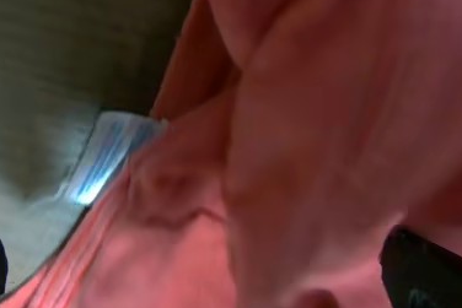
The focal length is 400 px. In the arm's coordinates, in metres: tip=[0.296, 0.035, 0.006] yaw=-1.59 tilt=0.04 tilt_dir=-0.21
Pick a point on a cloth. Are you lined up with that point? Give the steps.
Cloth: pixel (192, 290)
Where the gripper would land: (190, 230)
Error right in the picture ≈ 0.000 m
Error up in the picture ≈ -0.020 m
Picture right, in the arm's axes = (cos(yaw), sin(yaw)) = (cos(-1.59), sin(-1.59)) = (-0.019, -1.000)
Picture up, in the arm's axes = (-sin(yaw), cos(yaw)) = (1.000, -0.019)
Move = error right · picture right + error up · picture up = 0.000 · (-0.019, -1.000) + (-0.020) · (1.000, -0.019) = (-0.020, 0.000) m
Target = tip + move = (0.296, 0.035) + (-0.020, 0.000) = (0.276, 0.035) m
Length of the move = √((-0.020)² + 0.000²) = 0.02000 m
Lined up (within 0.02 m)? 0.02000 ≥ 0.02, so no
